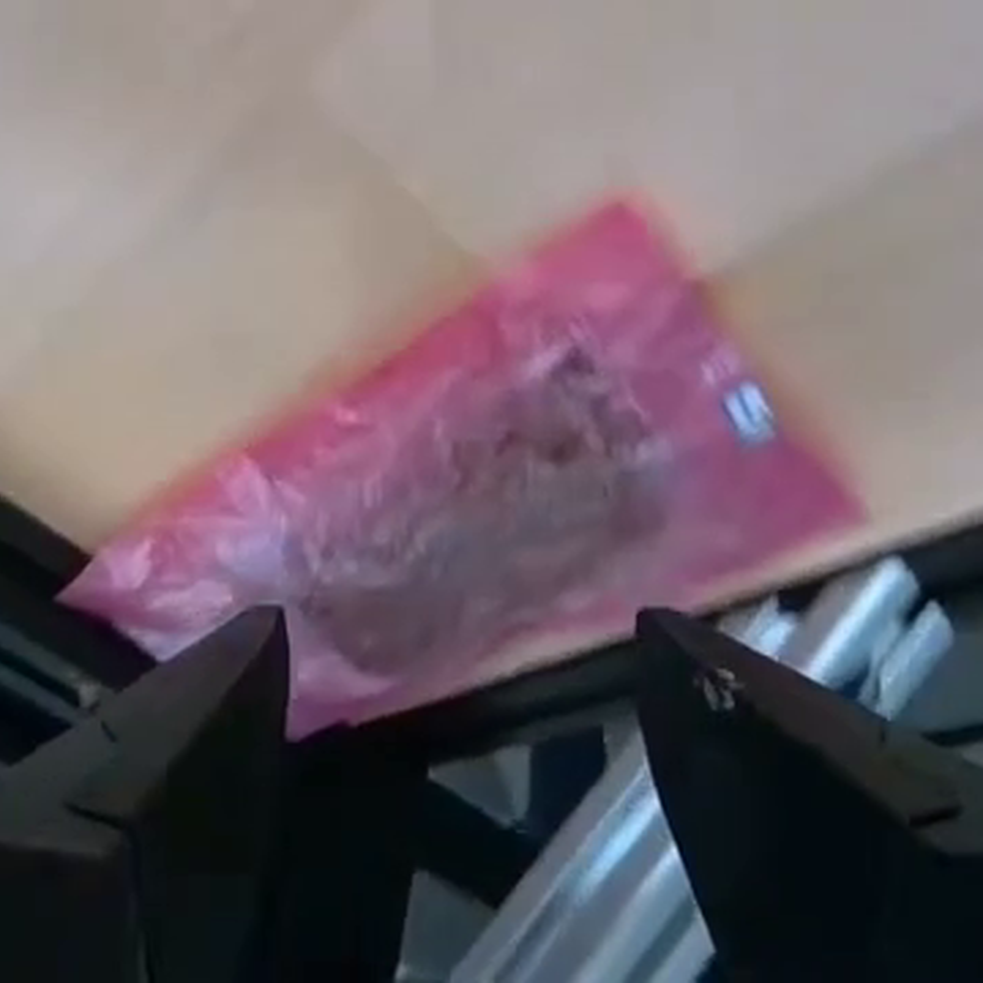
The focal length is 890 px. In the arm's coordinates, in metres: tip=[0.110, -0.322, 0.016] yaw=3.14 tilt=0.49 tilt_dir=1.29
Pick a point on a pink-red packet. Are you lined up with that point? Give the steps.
Pink-red packet: pixel (552, 468)
Going straight down, the gripper lands at: (489, 482)
Offset right in the image ≈ 0.008 m
Offset up in the image ≈ 0.005 m
Image right, in the arm's axes = (cos(yaw), sin(yaw)) = (cos(3.14), sin(3.14)) = (-1.000, 0.002)
Image up, in the arm's axes = (-sin(yaw), cos(yaw)) = (-0.002, -1.000)
Move = offset right × image right + offset up × image up = 0.008 × (-1.000, 0.002) + 0.005 × (-0.002, -1.000) = (-0.008, -0.005) m
Target = tip + move = (0.110, -0.322) + (-0.008, -0.005) = (0.102, -0.327) m
Length of the move = √((-0.008)² + (-0.005)²) = 0.009 m
Lined up (within 0.02 m)? 0.009 < 0.02, so yes
